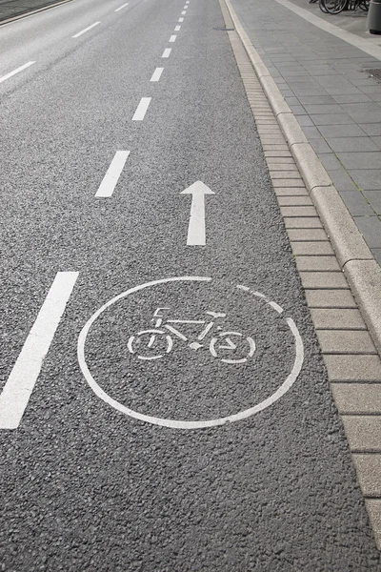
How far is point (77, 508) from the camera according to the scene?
7.59ft

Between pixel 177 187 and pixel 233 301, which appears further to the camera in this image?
pixel 177 187

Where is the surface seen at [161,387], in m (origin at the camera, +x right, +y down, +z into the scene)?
(-0.17, 0.59, 2.98)

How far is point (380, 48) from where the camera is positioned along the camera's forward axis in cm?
1307

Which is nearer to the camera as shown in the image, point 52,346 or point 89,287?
point 52,346

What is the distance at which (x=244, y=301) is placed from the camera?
148 inches

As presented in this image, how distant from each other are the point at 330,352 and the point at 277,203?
97.3 inches

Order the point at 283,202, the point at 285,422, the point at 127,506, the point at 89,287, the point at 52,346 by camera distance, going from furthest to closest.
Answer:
1. the point at 283,202
2. the point at 89,287
3. the point at 52,346
4. the point at 285,422
5. the point at 127,506

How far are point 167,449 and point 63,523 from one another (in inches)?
23.6

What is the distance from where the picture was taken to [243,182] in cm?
589

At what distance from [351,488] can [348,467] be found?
0.12 m

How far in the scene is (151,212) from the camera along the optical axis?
5258 millimetres

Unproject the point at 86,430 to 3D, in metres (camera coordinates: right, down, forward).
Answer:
(-0.55, 0.76, 2.71)

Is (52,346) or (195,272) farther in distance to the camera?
(195,272)

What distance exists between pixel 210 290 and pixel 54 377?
1364 millimetres

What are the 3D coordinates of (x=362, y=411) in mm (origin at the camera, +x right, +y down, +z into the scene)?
(926, 674, 2777)

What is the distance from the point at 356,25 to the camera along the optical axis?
17422 mm

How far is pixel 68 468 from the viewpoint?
2504 millimetres

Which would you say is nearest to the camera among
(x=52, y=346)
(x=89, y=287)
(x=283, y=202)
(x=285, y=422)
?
(x=285, y=422)

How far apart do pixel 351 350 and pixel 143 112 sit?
6.81 meters

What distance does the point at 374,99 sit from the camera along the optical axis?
27.8 ft

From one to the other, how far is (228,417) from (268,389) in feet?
1.04

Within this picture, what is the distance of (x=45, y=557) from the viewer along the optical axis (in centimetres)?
212
